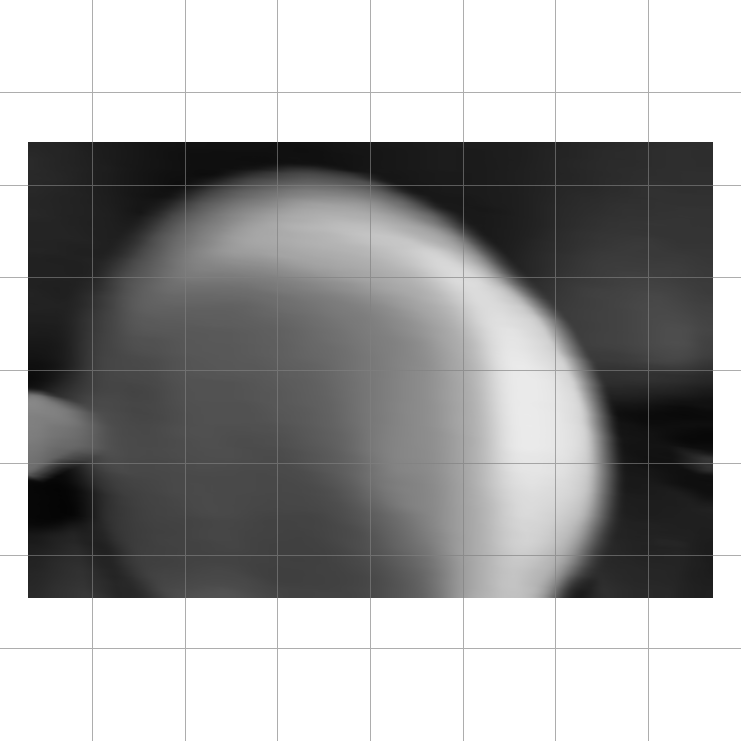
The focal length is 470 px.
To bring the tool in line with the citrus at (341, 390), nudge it left.
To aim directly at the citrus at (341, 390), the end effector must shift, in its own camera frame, up.
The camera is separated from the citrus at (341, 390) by 6.0 centimeters.
